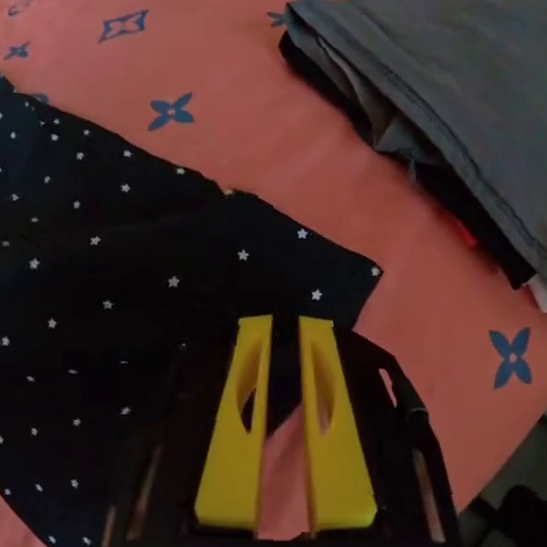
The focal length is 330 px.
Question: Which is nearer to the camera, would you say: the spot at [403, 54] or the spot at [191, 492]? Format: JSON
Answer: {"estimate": "spot at [191, 492]"}

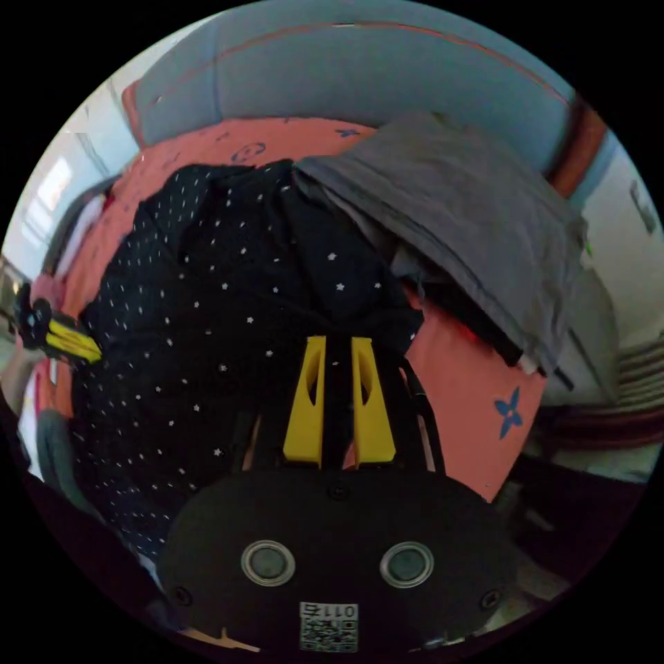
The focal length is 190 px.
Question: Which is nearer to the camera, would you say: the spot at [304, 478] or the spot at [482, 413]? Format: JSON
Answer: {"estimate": "spot at [304, 478]"}

